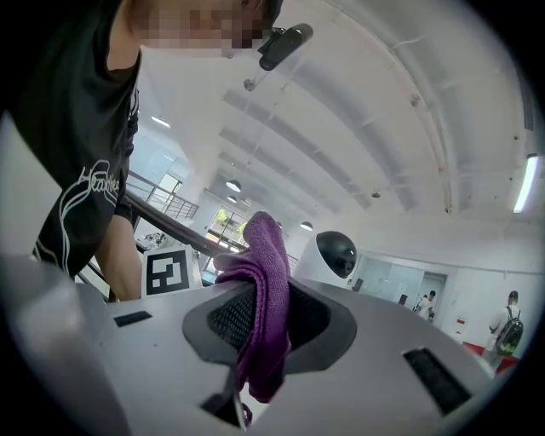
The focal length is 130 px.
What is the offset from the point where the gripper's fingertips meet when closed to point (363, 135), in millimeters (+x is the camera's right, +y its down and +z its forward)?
(1898, -1721, 2020)

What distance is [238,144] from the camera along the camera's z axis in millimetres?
4418

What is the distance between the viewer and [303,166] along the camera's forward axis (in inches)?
171.32

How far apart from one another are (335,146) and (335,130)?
1.672 ft

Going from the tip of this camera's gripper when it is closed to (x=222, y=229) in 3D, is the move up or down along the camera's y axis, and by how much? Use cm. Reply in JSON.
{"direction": "down", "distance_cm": 91.2}

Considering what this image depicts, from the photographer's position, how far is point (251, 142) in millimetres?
4353

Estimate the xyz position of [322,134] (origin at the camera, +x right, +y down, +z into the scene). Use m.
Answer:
(1.253, -2.050, 2.867)

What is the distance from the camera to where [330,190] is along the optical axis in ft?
15.884

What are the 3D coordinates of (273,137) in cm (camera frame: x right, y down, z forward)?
(1.3, -243.7, 368.6)

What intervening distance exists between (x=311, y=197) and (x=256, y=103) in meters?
4.183

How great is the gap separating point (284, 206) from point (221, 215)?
4.102 m

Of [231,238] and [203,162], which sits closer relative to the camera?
[203,162]

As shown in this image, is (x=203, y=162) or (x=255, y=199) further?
(x=255, y=199)

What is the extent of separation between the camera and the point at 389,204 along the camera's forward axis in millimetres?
3597

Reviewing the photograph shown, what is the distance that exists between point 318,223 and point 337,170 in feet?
12.418

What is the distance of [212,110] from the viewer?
290.9 centimetres

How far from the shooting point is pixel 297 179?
203.60 inches

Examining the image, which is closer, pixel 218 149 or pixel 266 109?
pixel 266 109

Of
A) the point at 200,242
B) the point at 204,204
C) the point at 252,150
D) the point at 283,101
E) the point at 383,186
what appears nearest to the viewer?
the point at 200,242

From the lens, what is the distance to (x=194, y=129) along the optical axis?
2.949 metres

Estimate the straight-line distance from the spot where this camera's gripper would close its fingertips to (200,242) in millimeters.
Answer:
664

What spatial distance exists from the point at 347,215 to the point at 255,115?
5.335 m

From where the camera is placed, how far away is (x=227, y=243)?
8328 millimetres

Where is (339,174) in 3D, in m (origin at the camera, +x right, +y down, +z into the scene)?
(2.174, -1.345, 3.862)

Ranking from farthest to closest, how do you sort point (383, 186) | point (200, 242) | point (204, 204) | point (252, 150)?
1. point (204, 204)
2. point (252, 150)
3. point (383, 186)
4. point (200, 242)

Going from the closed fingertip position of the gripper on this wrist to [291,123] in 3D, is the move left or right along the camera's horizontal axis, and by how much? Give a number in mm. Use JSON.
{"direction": "right", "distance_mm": 492}

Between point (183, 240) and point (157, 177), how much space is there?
614.8 cm
